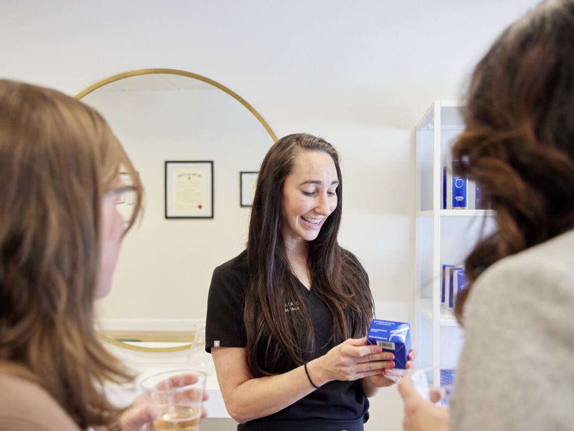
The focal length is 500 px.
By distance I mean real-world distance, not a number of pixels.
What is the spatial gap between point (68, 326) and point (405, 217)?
2.01 meters

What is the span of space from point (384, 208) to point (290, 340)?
118 cm

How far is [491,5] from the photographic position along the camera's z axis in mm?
2405

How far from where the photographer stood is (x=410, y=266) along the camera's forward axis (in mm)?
2472

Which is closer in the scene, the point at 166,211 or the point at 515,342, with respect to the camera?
the point at 515,342

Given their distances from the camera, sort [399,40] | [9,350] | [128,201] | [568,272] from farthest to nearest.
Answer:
1. [399,40]
2. [128,201]
3. [9,350]
4. [568,272]

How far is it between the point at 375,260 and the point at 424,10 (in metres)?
1.24

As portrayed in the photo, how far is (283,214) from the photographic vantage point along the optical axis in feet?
5.45

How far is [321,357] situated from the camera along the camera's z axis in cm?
138

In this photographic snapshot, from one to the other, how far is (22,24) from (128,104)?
27.6 inches

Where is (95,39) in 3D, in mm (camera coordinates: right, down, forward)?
(-978, -899, 2596)

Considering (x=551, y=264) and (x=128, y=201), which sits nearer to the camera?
(x=551, y=264)

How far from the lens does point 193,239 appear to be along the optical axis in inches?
101

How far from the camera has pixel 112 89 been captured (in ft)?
8.49

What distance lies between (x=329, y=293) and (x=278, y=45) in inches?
55.9

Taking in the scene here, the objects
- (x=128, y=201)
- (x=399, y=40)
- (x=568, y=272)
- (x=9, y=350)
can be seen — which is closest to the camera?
(x=568, y=272)

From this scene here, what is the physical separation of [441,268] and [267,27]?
1442 millimetres

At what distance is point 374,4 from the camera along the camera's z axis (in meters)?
2.44

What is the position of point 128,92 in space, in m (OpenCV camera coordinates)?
(-0.81, -0.63, 2.59)

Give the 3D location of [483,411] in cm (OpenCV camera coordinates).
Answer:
(19, 19, 47)

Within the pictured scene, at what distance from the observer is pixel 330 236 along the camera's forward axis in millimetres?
1722

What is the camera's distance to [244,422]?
1.48 meters

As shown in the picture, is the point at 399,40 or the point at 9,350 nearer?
the point at 9,350
